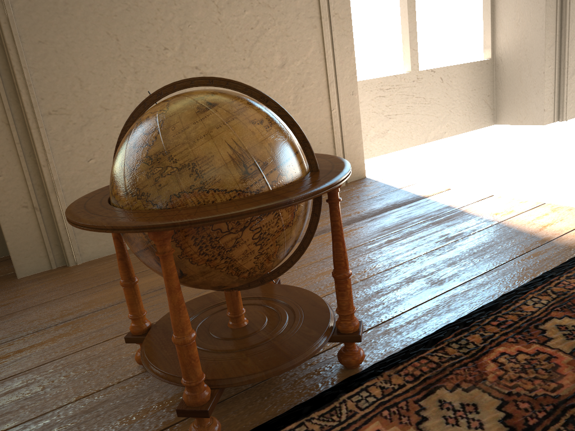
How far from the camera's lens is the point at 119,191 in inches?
78.7

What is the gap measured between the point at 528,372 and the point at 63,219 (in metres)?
3.83

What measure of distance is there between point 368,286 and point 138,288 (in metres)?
1.48

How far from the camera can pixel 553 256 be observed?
3.32 meters

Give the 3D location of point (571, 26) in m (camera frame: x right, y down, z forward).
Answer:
(4.53, -3.18, 7.93)

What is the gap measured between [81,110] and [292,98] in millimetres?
2179

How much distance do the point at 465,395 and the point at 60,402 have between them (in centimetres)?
193

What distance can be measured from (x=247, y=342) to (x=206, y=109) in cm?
108

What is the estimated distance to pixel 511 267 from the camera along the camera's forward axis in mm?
3256

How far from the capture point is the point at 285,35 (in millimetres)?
5241

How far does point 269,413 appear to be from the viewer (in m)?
2.18

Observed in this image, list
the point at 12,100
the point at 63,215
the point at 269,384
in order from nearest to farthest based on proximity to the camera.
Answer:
1. the point at 269,384
2. the point at 12,100
3. the point at 63,215

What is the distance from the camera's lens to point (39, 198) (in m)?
4.35

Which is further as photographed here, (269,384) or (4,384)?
(4,384)

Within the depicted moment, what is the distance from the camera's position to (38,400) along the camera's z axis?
2.53m

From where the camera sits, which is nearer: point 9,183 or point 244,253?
point 244,253

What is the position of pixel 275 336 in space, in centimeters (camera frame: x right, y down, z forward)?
(-5, 53, 235)

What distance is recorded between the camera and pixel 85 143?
4382mm

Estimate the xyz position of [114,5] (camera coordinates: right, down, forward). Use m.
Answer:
(-1.49, -1.90, 4.31)

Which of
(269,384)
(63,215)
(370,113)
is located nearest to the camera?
(269,384)

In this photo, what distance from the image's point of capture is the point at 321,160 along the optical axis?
2.41 m

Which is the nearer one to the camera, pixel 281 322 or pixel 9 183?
pixel 281 322

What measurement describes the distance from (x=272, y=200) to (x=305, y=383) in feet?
3.38
